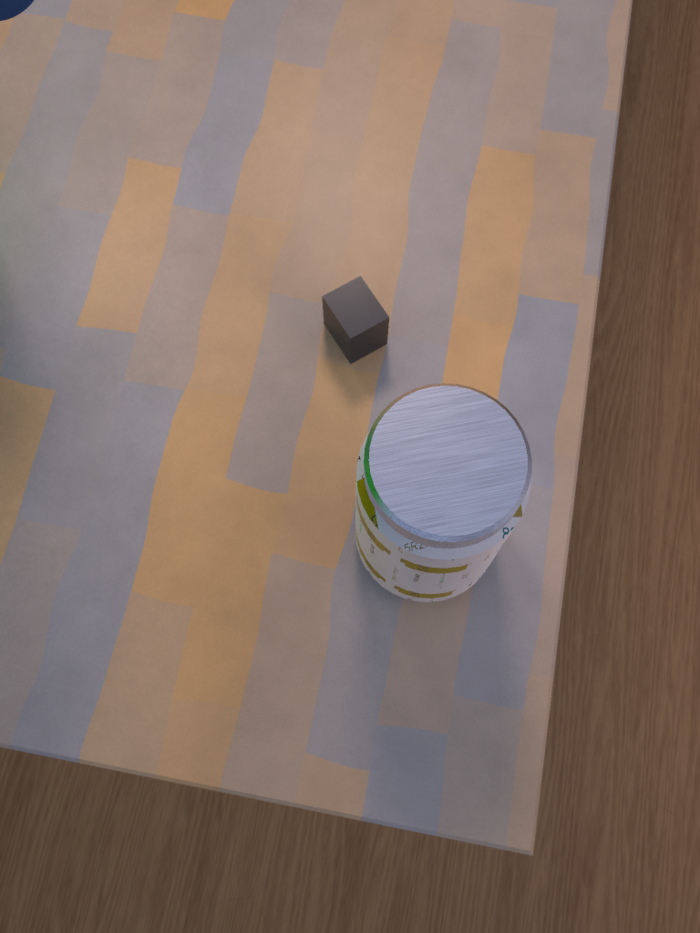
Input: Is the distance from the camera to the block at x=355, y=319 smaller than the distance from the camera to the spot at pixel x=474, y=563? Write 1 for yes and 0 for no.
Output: 0
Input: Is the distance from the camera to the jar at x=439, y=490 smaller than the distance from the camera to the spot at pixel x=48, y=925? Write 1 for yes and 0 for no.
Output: 1
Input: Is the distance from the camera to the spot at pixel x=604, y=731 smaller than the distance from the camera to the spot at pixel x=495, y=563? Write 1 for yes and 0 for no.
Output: 0
